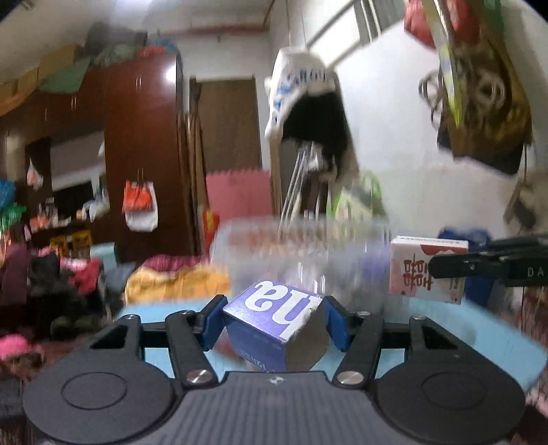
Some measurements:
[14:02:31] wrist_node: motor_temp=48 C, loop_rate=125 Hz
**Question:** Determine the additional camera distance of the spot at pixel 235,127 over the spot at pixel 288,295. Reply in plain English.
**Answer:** Roughly 256 cm.

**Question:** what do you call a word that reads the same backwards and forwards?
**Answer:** a palindrome

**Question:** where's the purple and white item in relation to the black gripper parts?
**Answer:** it's between the two black gripper parts at the bottom of the photo.

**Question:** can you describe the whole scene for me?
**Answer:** it's a blurry indoor view with tall brown and pale panels standing at the back and cloth-like things hanging around them. a light blue surface runs through the middle with a pale boxy shape on it. black gripper parts show up at the bottom and on the right, each with a colourful item.

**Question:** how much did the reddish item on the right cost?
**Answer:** can't tell from the photo

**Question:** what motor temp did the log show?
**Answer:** the log shows a motor temp of 48 c.

